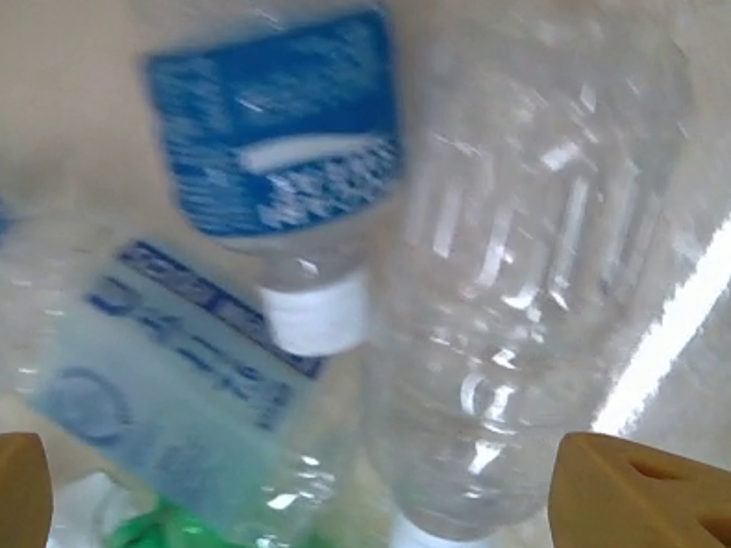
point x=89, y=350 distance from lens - 209 mm.
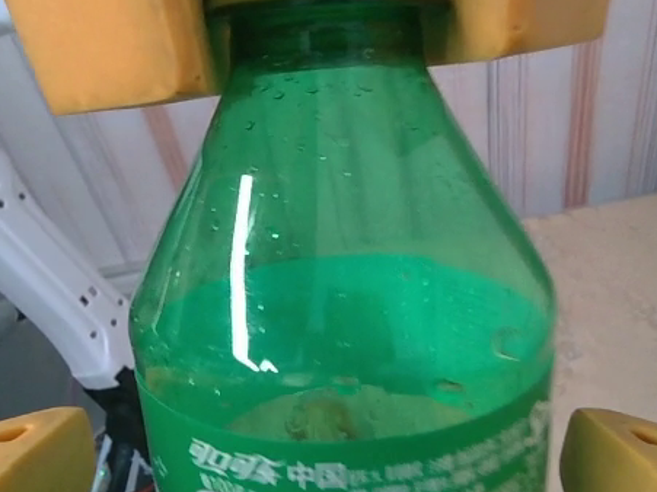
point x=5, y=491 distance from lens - 72 mm.
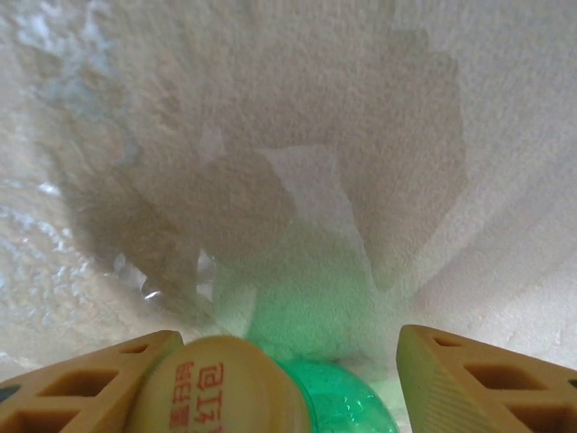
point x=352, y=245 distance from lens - 76 mm.
